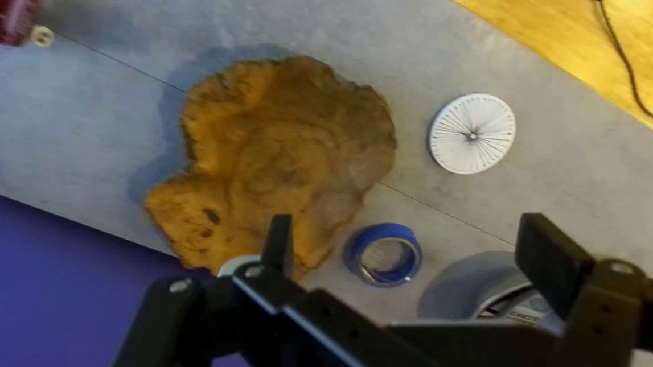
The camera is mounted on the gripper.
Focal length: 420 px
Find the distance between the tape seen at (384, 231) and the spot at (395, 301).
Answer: Roughly 143 millimetres
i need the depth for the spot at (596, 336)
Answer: Roughly 83 millimetres
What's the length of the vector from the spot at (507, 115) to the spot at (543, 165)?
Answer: Roughly 98 millimetres
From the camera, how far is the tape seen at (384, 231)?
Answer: Roughly 560 millimetres
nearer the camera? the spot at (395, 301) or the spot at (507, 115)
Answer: The spot at (507, 115)
